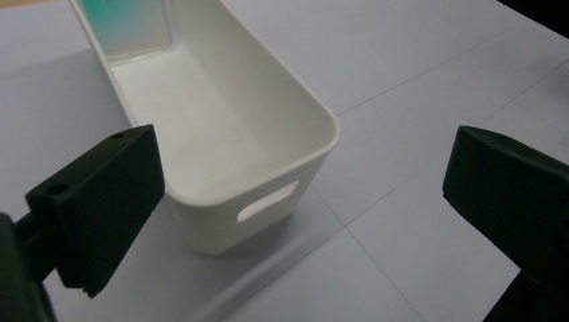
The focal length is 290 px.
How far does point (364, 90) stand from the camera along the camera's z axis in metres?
0.33

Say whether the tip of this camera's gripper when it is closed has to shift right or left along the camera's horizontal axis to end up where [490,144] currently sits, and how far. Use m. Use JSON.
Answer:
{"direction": "right", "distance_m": 0.048}

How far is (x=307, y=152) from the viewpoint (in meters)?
0.20

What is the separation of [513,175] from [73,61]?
35.7 cm

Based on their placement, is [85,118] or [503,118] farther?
[503,118]

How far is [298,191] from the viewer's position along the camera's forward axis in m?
0.19

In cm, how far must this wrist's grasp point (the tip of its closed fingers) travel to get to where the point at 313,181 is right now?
14.5

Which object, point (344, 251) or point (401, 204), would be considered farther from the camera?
point (401, 204)

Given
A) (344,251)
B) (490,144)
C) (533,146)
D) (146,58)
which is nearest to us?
(490,144)

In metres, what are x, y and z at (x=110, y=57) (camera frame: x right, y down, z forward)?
(-0.177, -0.106, 0.294)

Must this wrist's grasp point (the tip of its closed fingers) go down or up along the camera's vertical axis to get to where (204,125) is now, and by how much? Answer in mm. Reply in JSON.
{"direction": "up", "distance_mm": 28}

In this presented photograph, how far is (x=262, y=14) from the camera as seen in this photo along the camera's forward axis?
15.22 inches

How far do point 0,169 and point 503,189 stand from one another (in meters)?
0.30

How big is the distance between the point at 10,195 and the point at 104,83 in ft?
0.40

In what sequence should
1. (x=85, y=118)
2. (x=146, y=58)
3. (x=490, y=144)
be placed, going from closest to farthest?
(x=490, y=144)
(x=85, y=118)
(x=146, y=58)

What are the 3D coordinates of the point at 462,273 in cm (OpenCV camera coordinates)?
(13.8, 8.7, 22.4)

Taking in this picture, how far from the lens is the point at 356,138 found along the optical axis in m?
0.28

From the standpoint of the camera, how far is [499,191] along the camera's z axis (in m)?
0.07

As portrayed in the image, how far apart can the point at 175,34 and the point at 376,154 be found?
0.25 metres

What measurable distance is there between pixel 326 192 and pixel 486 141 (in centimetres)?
17.5

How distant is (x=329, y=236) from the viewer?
0.22m

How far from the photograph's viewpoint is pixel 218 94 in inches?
11.19

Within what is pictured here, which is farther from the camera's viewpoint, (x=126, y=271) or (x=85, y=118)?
(x=85, y=118)

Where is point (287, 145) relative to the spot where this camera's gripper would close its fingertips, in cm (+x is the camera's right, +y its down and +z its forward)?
(-0.2, -0.7, 10.9)

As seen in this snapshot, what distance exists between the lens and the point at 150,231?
0.20 m

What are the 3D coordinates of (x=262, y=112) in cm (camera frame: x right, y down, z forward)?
(-1.8, -3.9, 23.0)

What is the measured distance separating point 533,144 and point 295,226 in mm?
296
